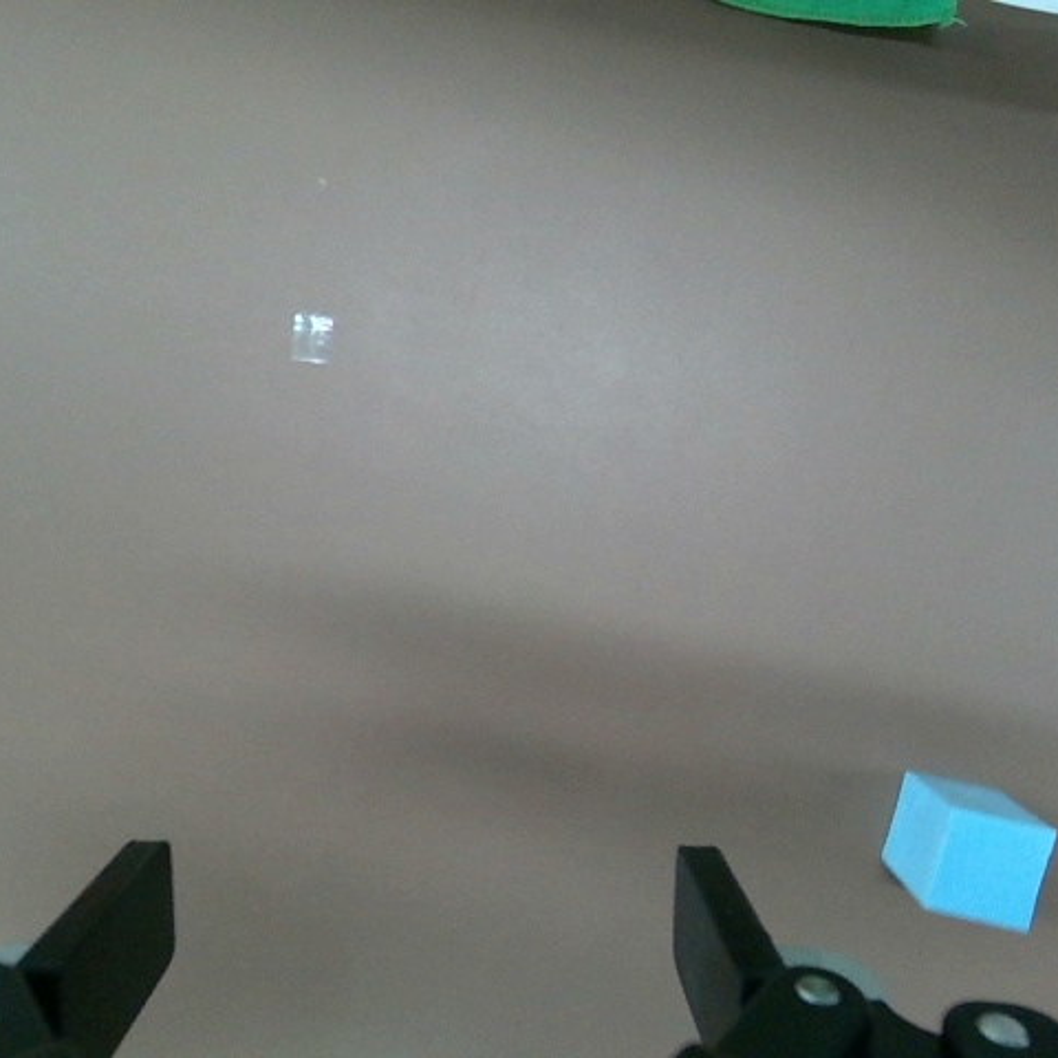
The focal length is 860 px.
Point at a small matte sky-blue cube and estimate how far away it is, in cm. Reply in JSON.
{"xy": [970, 854], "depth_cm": 48.6}
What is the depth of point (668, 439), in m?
0.519
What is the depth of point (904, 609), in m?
0.521
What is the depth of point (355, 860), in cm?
56.6
